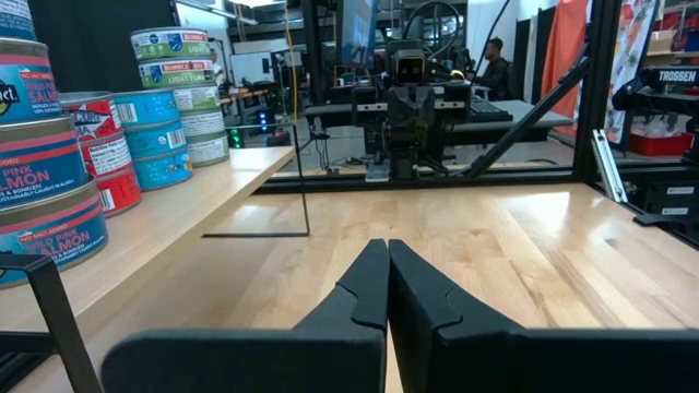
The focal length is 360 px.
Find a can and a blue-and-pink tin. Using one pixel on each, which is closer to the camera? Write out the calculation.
Can: at (55, 227), depth: about 20.6 cm
Blue-and-pink tin: at (146, 107), depth: about 34.2 cm
Comparison: 20.6 < 34.2
Closer: can
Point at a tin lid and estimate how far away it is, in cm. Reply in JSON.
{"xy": [15, 131], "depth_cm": 18.7}
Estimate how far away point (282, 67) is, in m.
4.76
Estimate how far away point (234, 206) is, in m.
0.33
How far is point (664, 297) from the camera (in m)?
0.36
